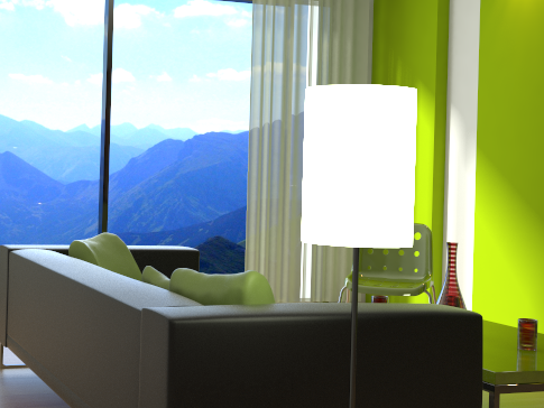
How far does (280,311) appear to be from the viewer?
2.85m

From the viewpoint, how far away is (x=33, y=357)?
4207 millimetres

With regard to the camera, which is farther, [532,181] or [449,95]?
[449,95]

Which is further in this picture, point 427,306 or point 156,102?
point 156,102

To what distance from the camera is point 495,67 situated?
270 inches

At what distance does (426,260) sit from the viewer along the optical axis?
238 inches

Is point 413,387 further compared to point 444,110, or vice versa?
point 444,110

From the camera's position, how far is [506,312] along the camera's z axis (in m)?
6.75

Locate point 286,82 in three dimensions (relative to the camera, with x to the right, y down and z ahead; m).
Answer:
(0.11, -0.96, 7.84)

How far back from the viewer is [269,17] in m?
7.72

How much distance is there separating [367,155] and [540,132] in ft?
14.1

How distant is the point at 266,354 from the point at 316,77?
5334 mm

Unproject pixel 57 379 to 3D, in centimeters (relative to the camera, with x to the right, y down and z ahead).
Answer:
(-82, 68, 380)

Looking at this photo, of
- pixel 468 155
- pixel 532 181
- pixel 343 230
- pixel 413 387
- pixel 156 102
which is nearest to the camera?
pixel 343 230

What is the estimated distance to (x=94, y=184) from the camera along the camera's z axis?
1353 centimetres

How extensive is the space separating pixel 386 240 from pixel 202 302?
909 mm

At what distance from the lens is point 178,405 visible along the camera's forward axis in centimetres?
266

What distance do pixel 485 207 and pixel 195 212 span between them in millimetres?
7241

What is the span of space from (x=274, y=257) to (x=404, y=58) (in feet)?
6.04

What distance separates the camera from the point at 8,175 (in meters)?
13.1

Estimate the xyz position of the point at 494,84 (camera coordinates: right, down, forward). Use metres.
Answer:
(1.48, -0.81, 6.88)

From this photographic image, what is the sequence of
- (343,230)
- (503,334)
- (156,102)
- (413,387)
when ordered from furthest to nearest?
1. (156,102)
2. (503,334)
3. (413,387)
4. (343,230)

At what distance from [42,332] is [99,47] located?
9.91 metres
